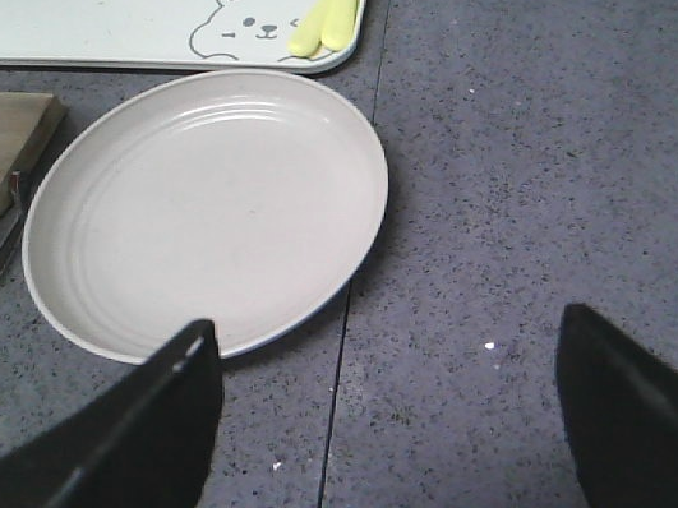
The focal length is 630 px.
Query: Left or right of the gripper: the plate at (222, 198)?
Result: Left
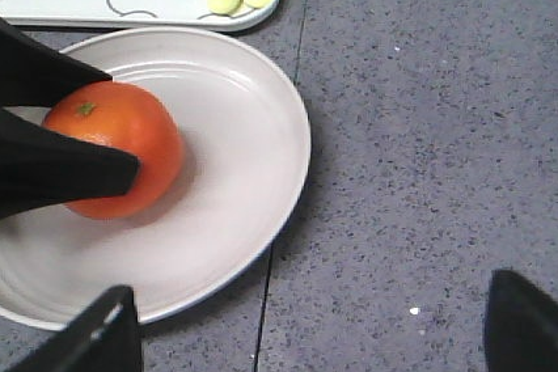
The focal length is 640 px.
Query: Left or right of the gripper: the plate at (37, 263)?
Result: Left
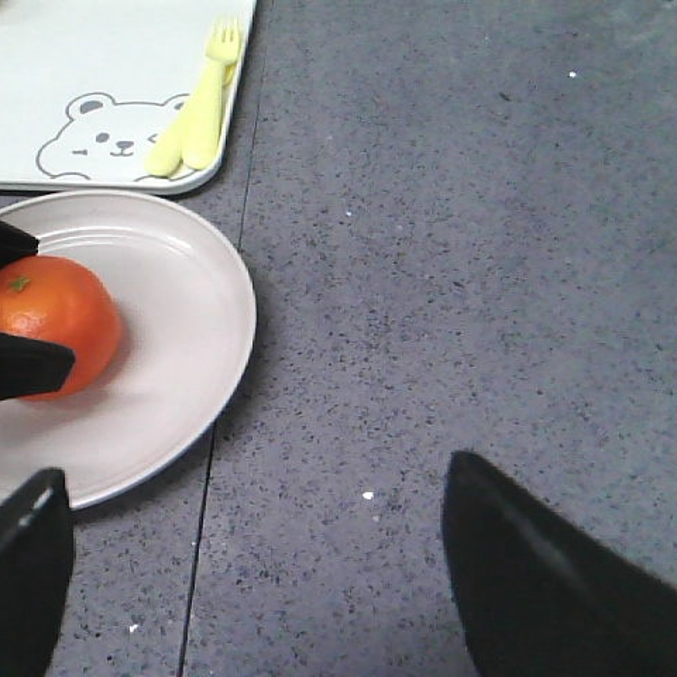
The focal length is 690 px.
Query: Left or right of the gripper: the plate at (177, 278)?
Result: Left
